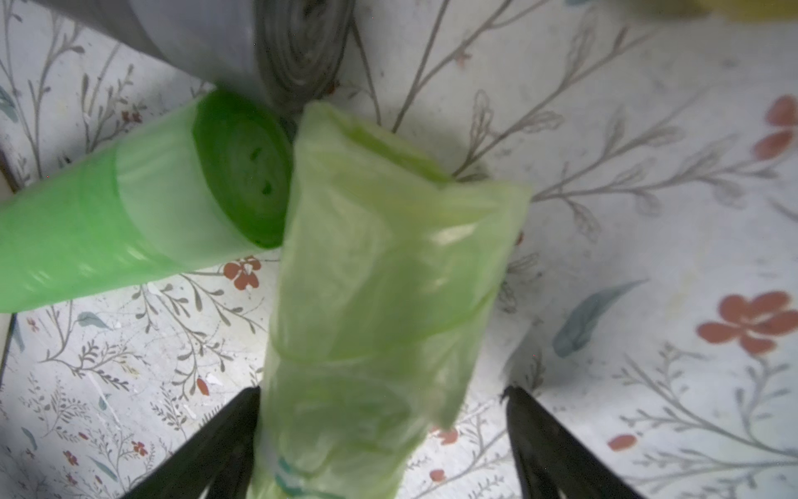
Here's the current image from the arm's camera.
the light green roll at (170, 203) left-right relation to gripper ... left
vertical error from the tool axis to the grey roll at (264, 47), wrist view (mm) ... 96 up
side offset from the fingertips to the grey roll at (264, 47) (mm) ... 24 left
